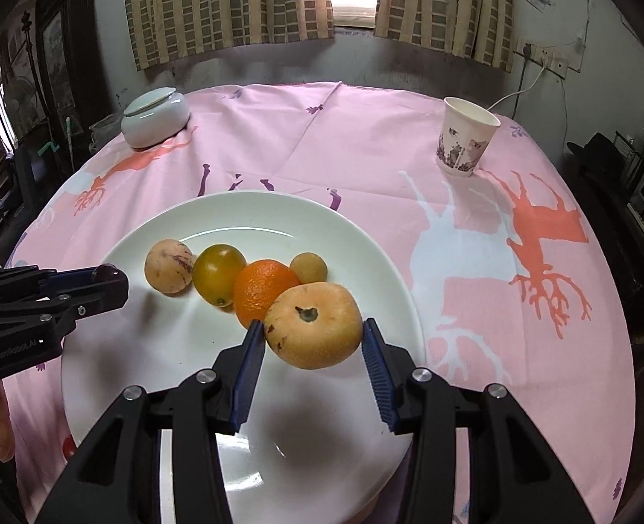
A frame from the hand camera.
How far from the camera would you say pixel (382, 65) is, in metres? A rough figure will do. Somewhere near 0.74 metres.
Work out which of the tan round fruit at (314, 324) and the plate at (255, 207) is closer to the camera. It looks like the tan round fruit is nearer.
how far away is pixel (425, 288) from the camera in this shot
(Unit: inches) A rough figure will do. About 7 inches.
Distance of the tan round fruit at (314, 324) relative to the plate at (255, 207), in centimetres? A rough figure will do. Around 13 centimetres, point to point.
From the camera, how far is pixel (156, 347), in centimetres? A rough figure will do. Maybe 16 centimetres.
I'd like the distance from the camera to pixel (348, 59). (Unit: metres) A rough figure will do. I'd estimate 0.75 metres.
